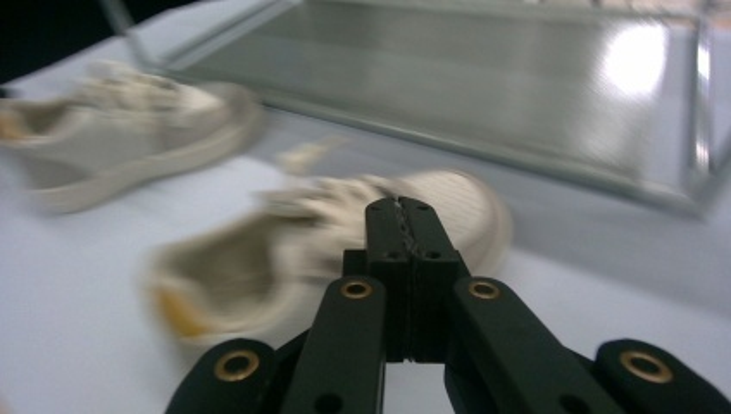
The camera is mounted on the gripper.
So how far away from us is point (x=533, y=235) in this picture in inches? 8.0
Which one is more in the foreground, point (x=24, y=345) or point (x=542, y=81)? point (x=24, y=345)
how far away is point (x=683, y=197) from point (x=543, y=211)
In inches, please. 2.8
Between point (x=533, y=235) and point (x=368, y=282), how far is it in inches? 6.2
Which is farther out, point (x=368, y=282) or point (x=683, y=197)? point (x=683, y=197)
